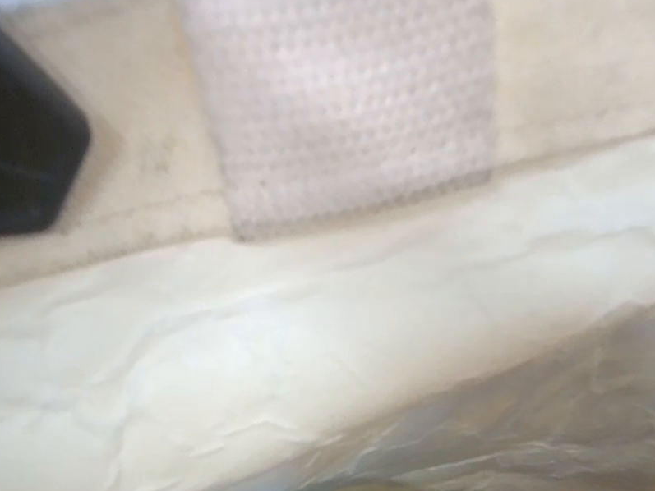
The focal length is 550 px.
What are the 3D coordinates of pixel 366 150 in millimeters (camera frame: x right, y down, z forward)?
(5, -12, 81)

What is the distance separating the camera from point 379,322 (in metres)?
0.095

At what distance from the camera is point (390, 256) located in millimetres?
89

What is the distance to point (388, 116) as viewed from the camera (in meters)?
0.080

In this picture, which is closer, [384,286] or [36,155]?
[36,155]

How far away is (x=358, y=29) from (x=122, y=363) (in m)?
0.058

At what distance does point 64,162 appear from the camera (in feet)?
0.231

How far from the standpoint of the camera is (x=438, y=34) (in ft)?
0.255

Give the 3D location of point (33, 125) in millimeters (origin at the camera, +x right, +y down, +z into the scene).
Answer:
(-34, -12, 66)

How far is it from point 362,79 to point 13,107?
1.65 inches

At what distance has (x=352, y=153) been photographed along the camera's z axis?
0.081m

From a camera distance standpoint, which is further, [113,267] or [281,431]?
[281,431]

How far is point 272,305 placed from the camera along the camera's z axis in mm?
88

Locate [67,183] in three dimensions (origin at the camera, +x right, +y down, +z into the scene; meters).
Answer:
(-0.033, -0.007, 0.072)

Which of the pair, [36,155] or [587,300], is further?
[587,300]

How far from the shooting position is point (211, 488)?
4.22 inches

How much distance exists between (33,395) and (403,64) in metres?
0.071

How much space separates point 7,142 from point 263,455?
6.6cm

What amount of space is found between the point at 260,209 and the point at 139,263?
0.019 m

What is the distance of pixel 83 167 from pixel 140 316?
2.2 centimetres

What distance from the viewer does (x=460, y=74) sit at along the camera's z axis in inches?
3.15
